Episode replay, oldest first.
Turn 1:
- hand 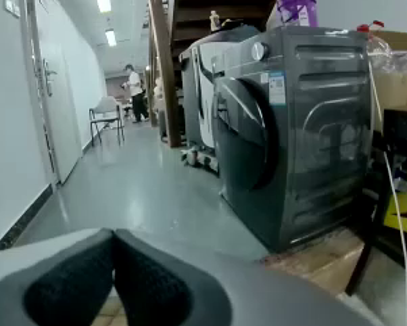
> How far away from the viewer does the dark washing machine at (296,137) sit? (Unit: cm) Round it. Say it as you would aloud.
seventy-two centimetres
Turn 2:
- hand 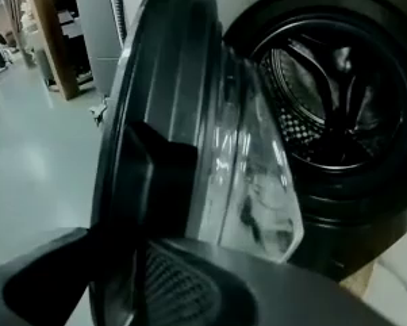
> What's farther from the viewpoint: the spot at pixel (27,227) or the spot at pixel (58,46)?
the spot at pixel (58,46)
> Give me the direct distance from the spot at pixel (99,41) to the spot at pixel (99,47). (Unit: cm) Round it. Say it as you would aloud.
four centimetres
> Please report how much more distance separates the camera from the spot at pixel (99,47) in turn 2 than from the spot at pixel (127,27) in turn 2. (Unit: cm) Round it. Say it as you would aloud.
thirteen centimetres
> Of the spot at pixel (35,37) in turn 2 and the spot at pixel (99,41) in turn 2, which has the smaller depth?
the spot at pixel (99,41) in turn 2
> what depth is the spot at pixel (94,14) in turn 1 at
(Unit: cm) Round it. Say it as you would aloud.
two hundred seventy-seven centimetres
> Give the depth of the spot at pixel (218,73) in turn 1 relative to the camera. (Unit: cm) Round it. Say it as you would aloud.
one hundred seven centimetres
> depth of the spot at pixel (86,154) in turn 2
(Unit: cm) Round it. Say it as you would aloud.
ninety-six centimetres
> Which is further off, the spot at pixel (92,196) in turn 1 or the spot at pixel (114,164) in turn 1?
the spot at pixel (114,164) in turn 1
